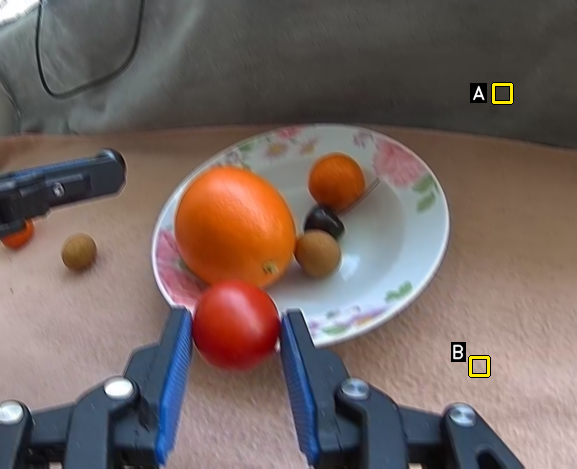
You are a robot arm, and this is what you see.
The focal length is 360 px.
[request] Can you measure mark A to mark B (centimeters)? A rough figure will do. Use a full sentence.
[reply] As the crow flies, mark A to mark B is 19cm.
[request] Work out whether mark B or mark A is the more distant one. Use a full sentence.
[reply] Between mark B and mark A, the more distant from the lens is mark A.
